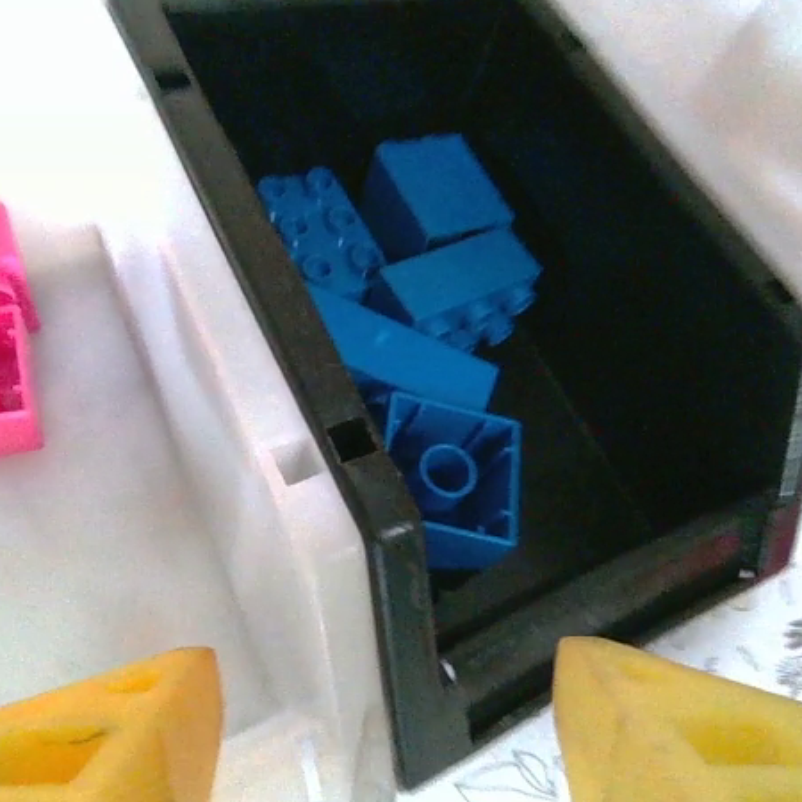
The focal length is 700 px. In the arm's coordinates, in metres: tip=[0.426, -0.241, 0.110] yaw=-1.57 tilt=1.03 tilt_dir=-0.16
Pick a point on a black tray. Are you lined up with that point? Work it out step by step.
Black tray: at (637, 334)
Where the gripper would land if lowered straight down: (345, 715)
Gap right in the image ~ 0.082 m
Gap up in the image ~ 0.102 m
Image right, in the arm's axes = (cos(yaw), sin(yaw)) = (cos(-1.57), sin(-1.57)) = (0.001, -1.000)
Image up, in the arm's axes = (-sin(yaw), cos(yaw)) = (1.000, 0.001)
Move = gap right * image right + gap up * image up = 0.082 * (0.001, -1.000) + 0.102 * (1.000, 0.001) = (0.102, -0.082) m
Goal = tip + move = (0.426, -0.241) + (0.102, -0.082) = (0.528, -0.323) m
Distance to move = sqrt(0.102**2 + (-0.082)**2) = 0.131 m
Lined up (within 0.02 m)? 0.131 >= 0.02, so no
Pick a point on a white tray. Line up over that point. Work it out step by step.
White tray: at (184, 530)
Where the gripper would land if lowered straight down: (345, 715)
Gap right in the image ~ -0.034 m
Gap up in the image ~ 0.053 m
Image right, in the arm's axes = (cos(yaw), sin(yaw)) = (cos(-1.57), sin(-1.57)) = (0.001, -1.000)
Image up, in the arm's axes = (-sin(yaw), cos(yaw)) = (1.000, 0.001)
Move = gap right * image right + gap up * image up = -0.034 * (0.001, -1.000) + 0.053 * (1.000, 0.001) = (0.053, 0.034) m
Goal = tip + move = (0.426, -0.241) + (0.053, 0.034) = (0.479, -0.207) m
Distance to move = sqrt(0.053**2 + 0.034**2) = 0.063 m
Lined up to begin with (within 0.02 m)? 0.063 >= 0.02, so no
